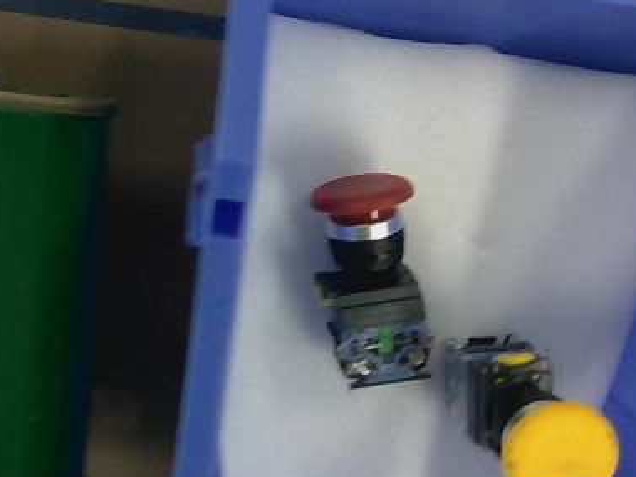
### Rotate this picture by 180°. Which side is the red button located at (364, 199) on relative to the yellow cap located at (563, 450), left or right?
right

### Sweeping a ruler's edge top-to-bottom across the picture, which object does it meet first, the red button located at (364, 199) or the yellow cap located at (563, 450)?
the red button

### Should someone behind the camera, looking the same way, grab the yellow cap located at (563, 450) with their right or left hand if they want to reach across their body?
left

